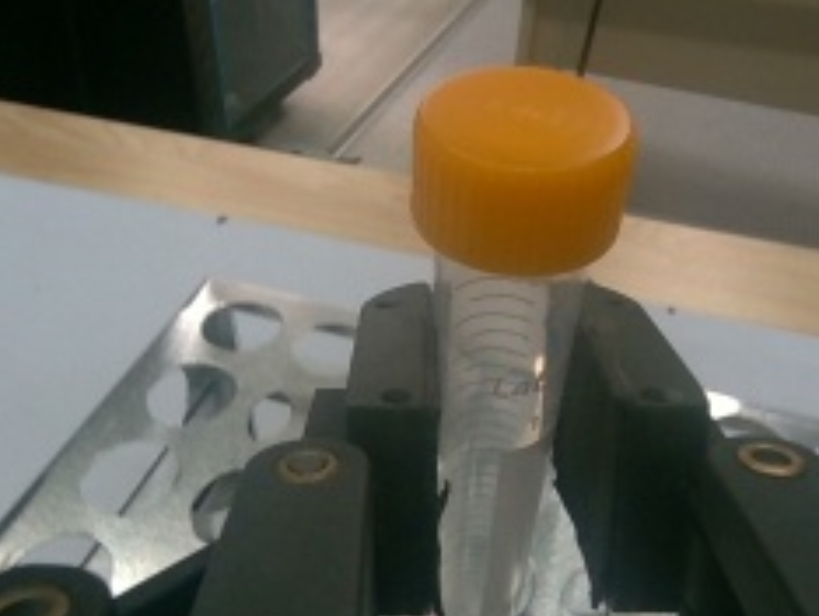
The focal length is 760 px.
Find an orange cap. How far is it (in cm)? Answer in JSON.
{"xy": [526, 134], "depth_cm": 6.0}
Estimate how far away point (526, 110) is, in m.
0.063
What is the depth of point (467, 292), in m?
0.067
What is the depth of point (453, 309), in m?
0.070
